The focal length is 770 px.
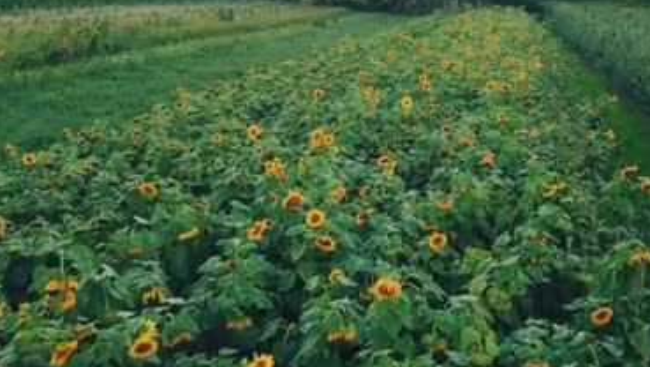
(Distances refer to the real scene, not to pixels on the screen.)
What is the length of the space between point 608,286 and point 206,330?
1.90 m

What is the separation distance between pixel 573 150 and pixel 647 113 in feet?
36.8

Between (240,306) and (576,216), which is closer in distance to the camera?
(240,306)

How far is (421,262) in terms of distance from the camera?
4.05 metres

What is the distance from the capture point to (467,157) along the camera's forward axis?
5.49 m

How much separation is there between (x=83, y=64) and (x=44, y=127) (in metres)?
6.88

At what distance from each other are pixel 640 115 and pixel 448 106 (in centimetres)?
1010

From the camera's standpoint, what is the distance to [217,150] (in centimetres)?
594

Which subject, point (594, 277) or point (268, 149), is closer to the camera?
point (594, 277)

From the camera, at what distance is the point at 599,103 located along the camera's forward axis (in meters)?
9.62

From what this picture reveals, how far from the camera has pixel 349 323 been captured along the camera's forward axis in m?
2.97

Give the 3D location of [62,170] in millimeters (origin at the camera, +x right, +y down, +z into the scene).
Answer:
(-1848, -97, 5507)

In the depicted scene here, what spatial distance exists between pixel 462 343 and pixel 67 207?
2.90 metres

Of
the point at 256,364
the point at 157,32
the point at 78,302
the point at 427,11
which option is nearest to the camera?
the point at 256,364

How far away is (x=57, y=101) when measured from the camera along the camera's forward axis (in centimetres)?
1335

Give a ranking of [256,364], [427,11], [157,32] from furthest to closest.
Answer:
[427,11]
[157,32]
[256,364]

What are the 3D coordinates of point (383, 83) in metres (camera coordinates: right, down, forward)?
(0.74, -1.27, 9.71)

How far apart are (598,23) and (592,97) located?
11109mm

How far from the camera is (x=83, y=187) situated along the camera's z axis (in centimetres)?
540

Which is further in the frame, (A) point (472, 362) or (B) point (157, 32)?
(B) point (157, 32)

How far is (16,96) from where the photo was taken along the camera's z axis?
13539mm

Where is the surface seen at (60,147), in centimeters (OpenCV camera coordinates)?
(-214, -30, 632)

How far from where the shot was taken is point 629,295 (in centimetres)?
357
